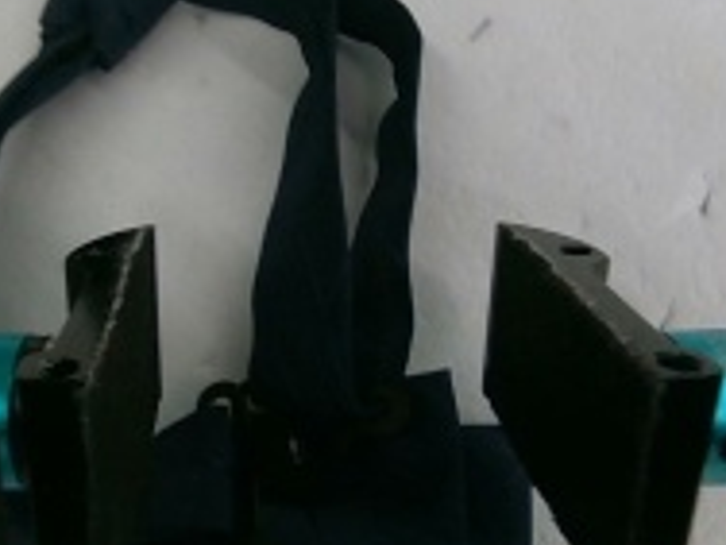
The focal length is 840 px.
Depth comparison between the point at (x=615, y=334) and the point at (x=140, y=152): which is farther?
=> point at (x=140, y=152)
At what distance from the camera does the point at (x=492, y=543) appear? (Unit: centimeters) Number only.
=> 11.2
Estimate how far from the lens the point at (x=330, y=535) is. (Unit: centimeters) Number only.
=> 10.7
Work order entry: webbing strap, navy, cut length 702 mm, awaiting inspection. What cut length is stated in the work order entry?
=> 702 mm
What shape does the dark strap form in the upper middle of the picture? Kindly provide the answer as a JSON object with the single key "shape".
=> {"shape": "loop"}
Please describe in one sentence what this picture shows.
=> The picture shows a dark fabric item with a looped strap lying on a pale surface, viewed between two black gripper jaws with teal parts at the outer edges.
